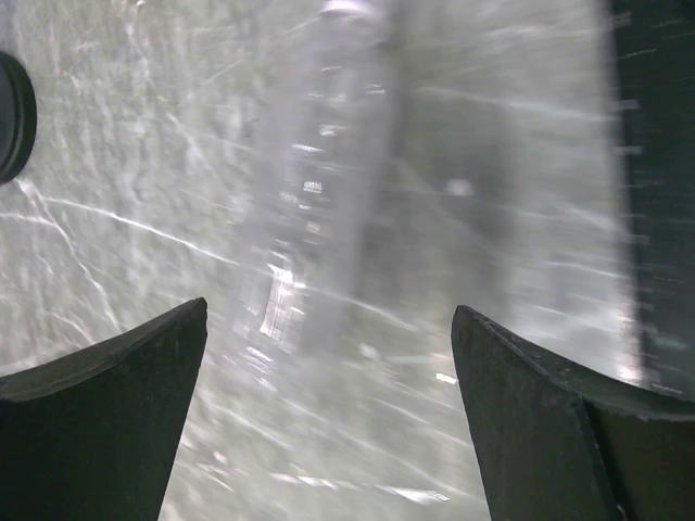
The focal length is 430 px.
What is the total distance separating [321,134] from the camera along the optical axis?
10.01 inches

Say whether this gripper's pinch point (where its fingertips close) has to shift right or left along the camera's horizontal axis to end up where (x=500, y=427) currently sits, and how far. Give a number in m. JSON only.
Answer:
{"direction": "right", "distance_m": 0.043}

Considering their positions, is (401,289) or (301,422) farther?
(301,422)

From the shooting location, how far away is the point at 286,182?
26.5 centimetres

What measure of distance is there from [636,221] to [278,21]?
0.751ft

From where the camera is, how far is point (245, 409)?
0.289 metres

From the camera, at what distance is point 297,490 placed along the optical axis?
0.278 meters

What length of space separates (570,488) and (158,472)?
99 mm

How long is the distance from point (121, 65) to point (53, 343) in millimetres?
237

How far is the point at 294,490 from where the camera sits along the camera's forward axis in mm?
279

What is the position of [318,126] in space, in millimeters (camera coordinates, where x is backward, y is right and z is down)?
(-254, -16, -82)

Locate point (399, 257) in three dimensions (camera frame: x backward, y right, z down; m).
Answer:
(-0.241, 0.030, -0.003)

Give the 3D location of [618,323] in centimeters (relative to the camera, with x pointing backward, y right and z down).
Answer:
(-20.2, 13.1, 2.9)

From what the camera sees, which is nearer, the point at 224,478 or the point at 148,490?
the point at 148,490

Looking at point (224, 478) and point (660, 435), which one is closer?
point (660, 435)

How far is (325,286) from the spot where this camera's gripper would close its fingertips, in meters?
0.111

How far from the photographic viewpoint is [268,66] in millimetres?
265

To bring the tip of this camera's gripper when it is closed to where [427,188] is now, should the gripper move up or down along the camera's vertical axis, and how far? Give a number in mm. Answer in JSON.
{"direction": "up", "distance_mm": 59}

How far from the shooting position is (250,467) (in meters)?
0.291

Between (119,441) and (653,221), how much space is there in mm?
224

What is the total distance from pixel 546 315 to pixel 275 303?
0.159m

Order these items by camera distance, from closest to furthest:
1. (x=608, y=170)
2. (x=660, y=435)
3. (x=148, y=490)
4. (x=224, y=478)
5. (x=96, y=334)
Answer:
1. (x=660, y=435)
2. (x=148, y=490)
3. (x=608, y=170)
4. (x=224, y=478)
5. (x=96, y=334)

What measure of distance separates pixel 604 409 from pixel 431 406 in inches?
7.28

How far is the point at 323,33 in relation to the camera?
249mm

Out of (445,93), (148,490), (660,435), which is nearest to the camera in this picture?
(660,435)

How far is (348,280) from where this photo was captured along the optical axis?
0.834 ft

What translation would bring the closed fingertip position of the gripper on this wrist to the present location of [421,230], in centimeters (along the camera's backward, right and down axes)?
(-8.6, 4.8, -3.6)
